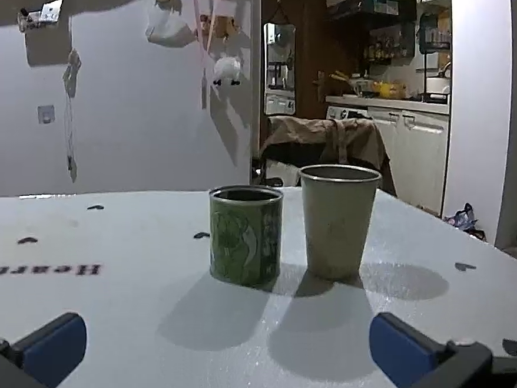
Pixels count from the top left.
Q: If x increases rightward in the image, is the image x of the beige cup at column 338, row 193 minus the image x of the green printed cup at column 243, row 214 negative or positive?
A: positive
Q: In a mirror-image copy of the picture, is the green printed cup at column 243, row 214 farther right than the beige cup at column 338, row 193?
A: yes
